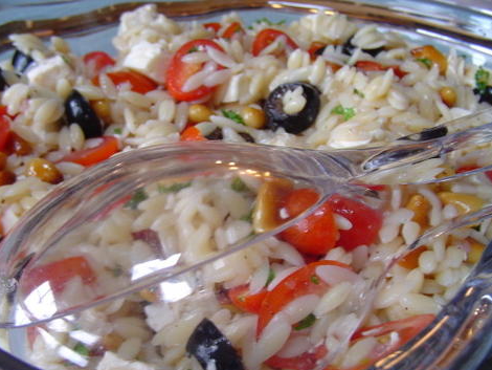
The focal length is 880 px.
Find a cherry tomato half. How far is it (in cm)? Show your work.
Location: (292, 290)
Edges: (256, 325), (335, 261)
Size in the image = sqrt((335 - 256)**2 + (325 - 261)**2) = 102 px
Actual size ~ 2.2 cm
Depth = focal length * actual size / size in the image = 880 * 2.2 / 102 = 19.0 cm
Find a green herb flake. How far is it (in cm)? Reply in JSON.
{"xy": [173, 187], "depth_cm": 18.8}
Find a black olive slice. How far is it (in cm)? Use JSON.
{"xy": [219, 362], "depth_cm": 17.3}
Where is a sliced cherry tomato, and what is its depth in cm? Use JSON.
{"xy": [382, 350], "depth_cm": 17.8}
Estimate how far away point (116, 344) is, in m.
0.18
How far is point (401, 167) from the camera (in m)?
0.20
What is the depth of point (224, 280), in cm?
18.8
